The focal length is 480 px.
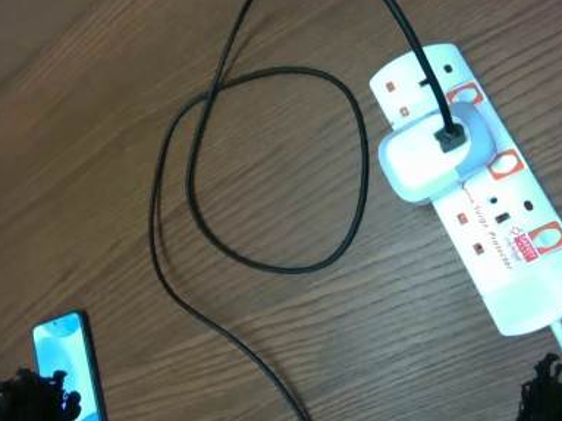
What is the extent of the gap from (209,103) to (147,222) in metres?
0.13

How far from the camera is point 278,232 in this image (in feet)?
1.32

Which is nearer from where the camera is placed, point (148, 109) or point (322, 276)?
point (322, 276)

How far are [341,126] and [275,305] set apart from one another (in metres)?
0.16

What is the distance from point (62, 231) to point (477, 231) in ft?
1.37

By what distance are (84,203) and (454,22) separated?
1.280 ft

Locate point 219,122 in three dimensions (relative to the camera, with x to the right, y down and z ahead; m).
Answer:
(-0.056, -0.080, 0.440)

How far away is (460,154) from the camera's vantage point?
288mm

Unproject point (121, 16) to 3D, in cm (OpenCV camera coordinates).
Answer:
(-16.7, -20.3, 50.7)

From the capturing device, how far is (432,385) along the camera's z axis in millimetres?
336

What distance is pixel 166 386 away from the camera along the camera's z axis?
0.43 meters

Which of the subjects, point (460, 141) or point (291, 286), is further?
point (291, 286)

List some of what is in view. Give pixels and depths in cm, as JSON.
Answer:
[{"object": "socket", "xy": [506, 235], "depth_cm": 30.1}]

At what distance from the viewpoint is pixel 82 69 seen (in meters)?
0.53

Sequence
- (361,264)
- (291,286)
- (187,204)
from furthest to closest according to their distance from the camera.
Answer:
(187,204)
(291,286)
(361,264)

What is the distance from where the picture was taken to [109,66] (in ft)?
1.67

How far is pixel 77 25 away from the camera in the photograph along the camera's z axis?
53.6 centimetres

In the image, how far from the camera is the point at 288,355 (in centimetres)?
38.7
